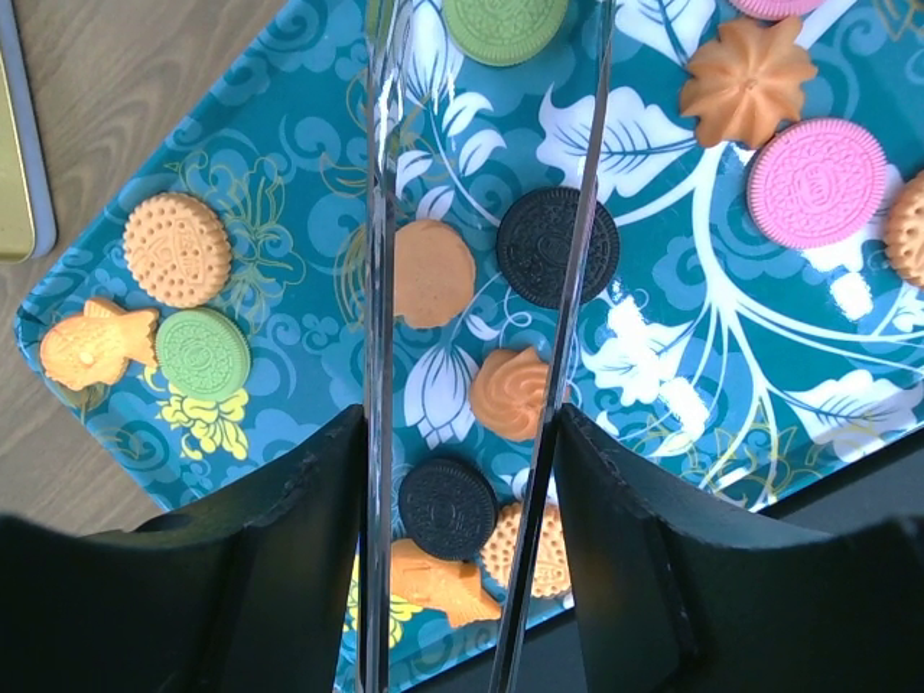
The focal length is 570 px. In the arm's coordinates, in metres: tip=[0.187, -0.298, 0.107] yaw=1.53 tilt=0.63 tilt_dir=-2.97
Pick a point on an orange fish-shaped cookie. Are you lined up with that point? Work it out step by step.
Orange fish-shaped cookie: pixel (88, 350)
Where the gripper would land if it went straight down: (496, 335)
Gap right in the image ≈ -0.186 m
Gap up in the image ≈ -0.010 m
Image right, in the arm's axes = (cos(yaw), sin(yaw)) = (cos(1.53), sin(1.53)) = (0.041, 0.999)
Image up, in the arm's axes = (-sin(yaw), cos(yaw)) = (-0.999, 0.041)
Move = gap right · image right + gap up · image up = -0.186 · (0.041, 0.999) + (-0.010) · (-0.999, 0.041) = (0.002, -0.186) m
New position = tip + move = (0.187, -0.298) + (0.002, -0.186) = (0.189, -0.484) m
Distance to move = √(0.002² + (-0.186)²) = 0.186 m
Lined up (within 0.02 m)? 0.186 ≥ 0.02, so no
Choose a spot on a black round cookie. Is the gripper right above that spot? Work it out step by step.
Black round cookie: pixel (448, 501)
Where the gripper would land if it went straight down: (496, 335)
Gap right in the image ≈ -0.019 m
Gap up in the image ≈ -0.072 m
Image right, in the arm's axes = (cos(yaw), sin(yaw)) = (cos(1.53), sin(1.53)) = (0.041, 0.999)
Image up, in the arm's axes = (-sin(yaw), cos(yaw)) = (-0.999, 0.041)
Move = gap right · image right + gap up · image up = -0.019 · (0.041, 0.999) + (-0.072) · (-0.999, 0.041) = (0.071, -0.022) m
New position = tip + move = (0.187, -0.298) + (0.071, -0.022) = (0.258, -0.320) m
Distance to move = √(0.071² + (-0.022)²) = 0.074 m
Lined up (within 0.02 m)? 0.074 ≥ 0.02, so no
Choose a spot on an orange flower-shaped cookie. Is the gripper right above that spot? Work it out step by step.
Orange flower-shaped cookie: pixel (748, 72)
Where the gripper would land if it went straight down: (496, 335)
Gap right in the image ≈ 0.086 m
Gap up in the image ≈ 0.097 m
Image right, in the arm's axes = (cos(yaw), sin(yaw)) = (cos(1.53), sin(1.53)) = (0.041, 0.999)
Image up, in the arm's axes = (-sin(yaw), cos(yaw)) = (-0.999, 0.041)
Move = gap right · image right + gap up · image up = 0.086 · (0.041, 0.999) + 0.097 · (-0.999, 0.041) = (-0.093, 0.090) m
New position = tip + move = (0.187, -0.298) + (-0.093, 0.090) = (0.094, -0.208) m
Distance to move = √((-0.093)² + 0.090²) = 0.129 m
Lined up (within 0.02 m)? 0.129 ≥ 0.02, so no
